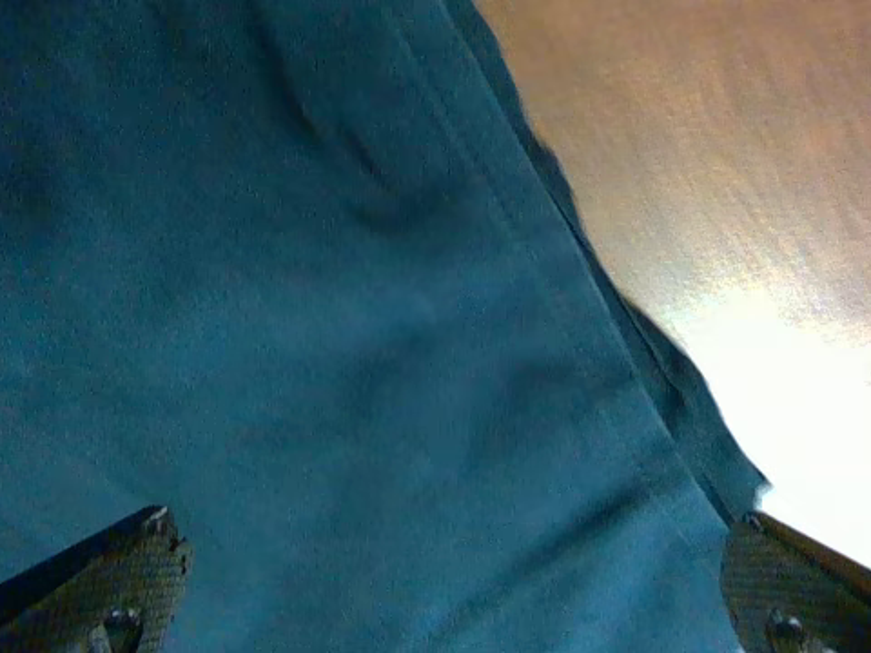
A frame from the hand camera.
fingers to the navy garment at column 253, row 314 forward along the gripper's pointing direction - 8 cm
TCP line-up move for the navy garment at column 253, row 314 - Left: 6 cm and up: 0 cm
